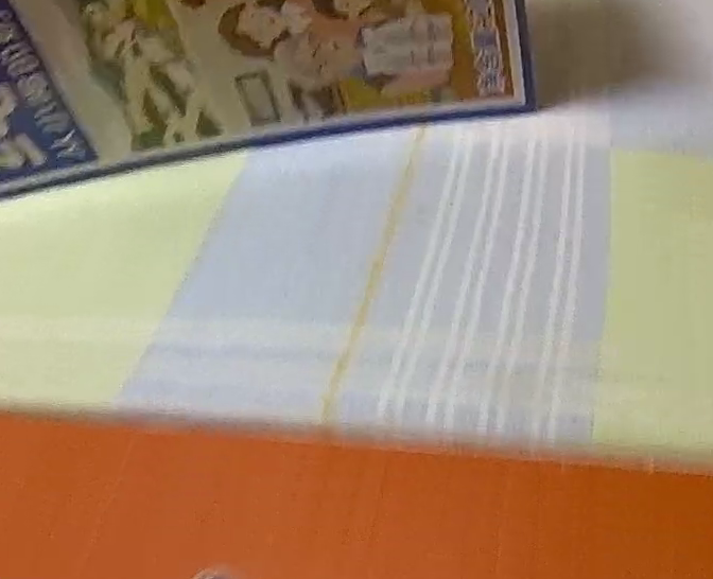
Please report the distance between the lens and pixel (526, 225).
(a) 49 cm
(b) 27 cm
b
Please report the distance between the lens and pixel (324, 98).
(a) 19 cm
(b) 85 cm
(c) 31 cm
(d) 51 cm
c
Please report the distance between the lens and pixel (149, 468).
(a) 48 cm
(b) 212 cm
(c) 23 cm
(d) 101 cm
c
Please report the distance between the lens and pixel (79, 117).
(a) 22 cm
(b) 46 cm
(c) 32 cm
c
Please report the distance between the lens and pixel (638, 383).
(a) 6 cm
(b) 3 cm
(c) 21 cm
(d) 11 cm
c
Please report the distance between the lens and pixel (324, 366).
(a) 45 cm
(b) 24 cm
b
